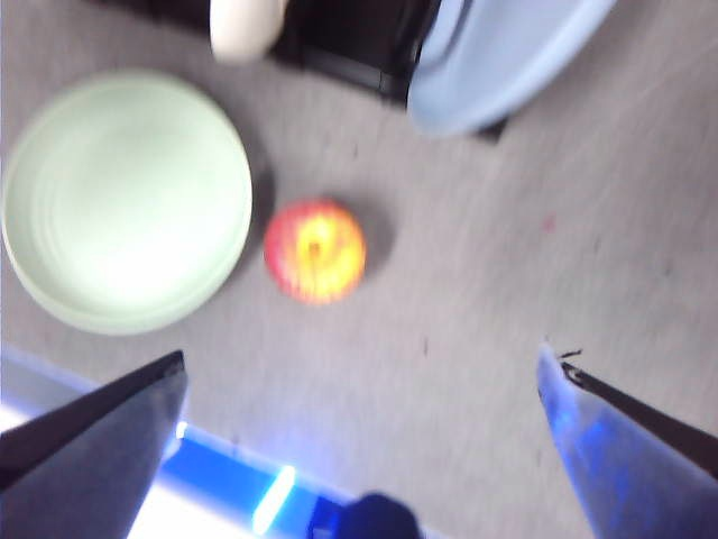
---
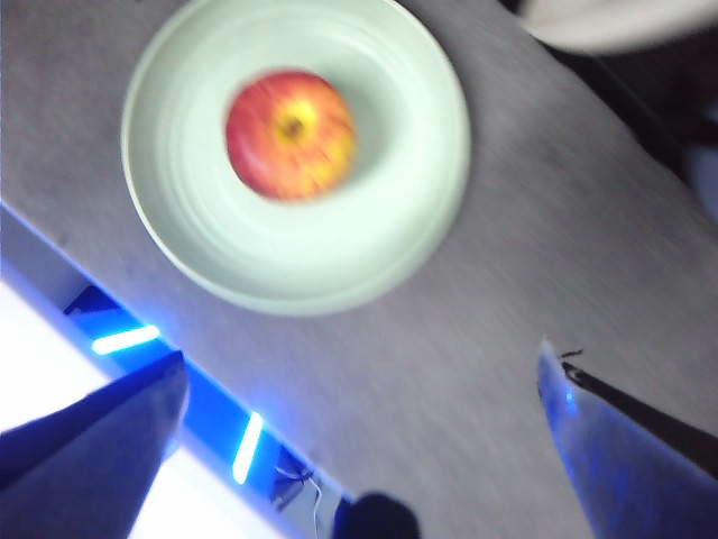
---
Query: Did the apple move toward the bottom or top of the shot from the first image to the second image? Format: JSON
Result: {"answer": "top"}
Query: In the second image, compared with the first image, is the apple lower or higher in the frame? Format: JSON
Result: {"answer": "higher"}
